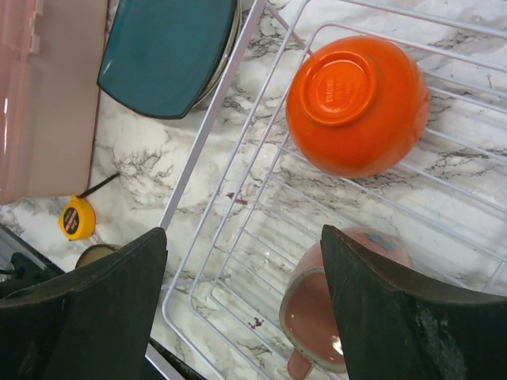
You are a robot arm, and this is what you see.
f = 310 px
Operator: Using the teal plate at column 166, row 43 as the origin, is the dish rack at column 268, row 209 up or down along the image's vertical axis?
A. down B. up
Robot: A.
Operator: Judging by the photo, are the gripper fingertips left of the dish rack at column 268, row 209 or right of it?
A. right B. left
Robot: B.
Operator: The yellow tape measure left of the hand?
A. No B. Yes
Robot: B.
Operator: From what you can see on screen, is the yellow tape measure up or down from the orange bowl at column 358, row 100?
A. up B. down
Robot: B.
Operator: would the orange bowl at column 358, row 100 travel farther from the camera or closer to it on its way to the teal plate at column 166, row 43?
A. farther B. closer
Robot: A.
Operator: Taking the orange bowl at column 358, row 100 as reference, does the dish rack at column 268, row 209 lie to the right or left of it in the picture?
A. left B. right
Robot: A.
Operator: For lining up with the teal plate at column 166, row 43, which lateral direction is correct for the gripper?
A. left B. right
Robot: A.
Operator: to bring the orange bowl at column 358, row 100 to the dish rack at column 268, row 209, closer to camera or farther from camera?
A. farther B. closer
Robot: A.
